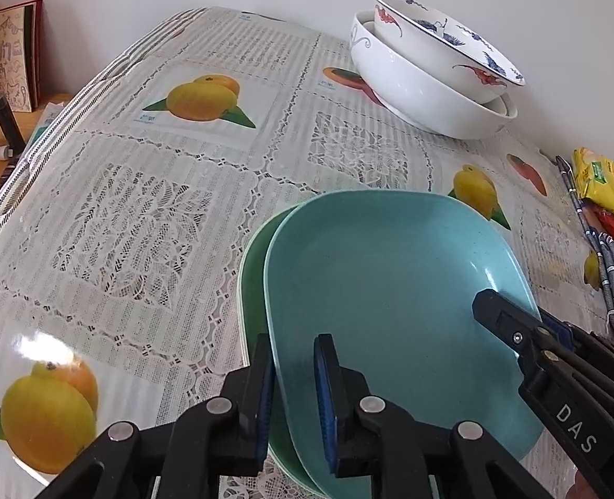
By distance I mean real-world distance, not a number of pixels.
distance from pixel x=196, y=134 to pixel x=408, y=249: 156 millimeters.
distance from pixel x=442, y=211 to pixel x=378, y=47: 159 millimeters.
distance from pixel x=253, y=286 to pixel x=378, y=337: 61 millimeters.
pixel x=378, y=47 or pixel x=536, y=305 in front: Pixel x=536, y=305.
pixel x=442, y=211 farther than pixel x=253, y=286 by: 38 millimeters.
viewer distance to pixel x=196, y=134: 202 millimeters.
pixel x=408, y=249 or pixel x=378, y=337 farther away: Pixel x=408, y=249.
